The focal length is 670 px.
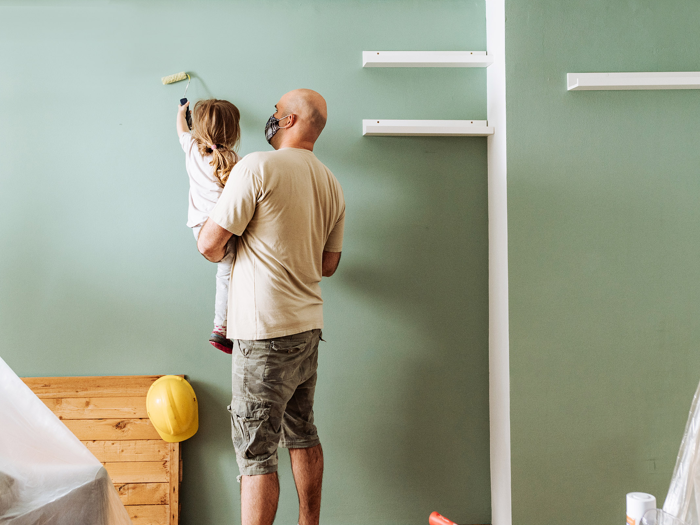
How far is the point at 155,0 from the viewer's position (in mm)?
2602

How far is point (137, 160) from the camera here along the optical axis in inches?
103

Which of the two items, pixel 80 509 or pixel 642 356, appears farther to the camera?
pixel 642 356

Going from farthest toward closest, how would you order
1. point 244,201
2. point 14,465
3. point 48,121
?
1. point 48,121
2. point 244,201
3. point 14,465

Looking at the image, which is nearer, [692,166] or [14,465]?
[14,465]

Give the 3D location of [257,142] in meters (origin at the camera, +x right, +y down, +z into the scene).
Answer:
(-0.37, -0.48, 2.66)

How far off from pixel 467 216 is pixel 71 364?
5.56 feet

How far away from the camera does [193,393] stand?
257 centimetres

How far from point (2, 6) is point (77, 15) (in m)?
0.29

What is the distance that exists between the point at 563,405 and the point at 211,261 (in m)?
1.45

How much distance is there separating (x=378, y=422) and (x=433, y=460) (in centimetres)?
27

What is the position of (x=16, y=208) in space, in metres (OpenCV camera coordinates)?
(-1.32, -0.21, 2.58)

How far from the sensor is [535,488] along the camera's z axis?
268 centimetres

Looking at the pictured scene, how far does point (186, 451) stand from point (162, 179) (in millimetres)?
1077

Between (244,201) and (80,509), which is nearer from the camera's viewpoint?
(80,509)

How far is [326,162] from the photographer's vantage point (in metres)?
2.68

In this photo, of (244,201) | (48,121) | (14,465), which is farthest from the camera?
(48,121)

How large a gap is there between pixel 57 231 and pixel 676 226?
95.3 inches

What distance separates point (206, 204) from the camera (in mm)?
2442

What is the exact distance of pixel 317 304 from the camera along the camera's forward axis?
2.27 meters

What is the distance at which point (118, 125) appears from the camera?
261cm

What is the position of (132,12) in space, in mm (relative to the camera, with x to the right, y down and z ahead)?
(-873, -1003, 2586)

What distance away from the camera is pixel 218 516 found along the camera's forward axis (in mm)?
2702
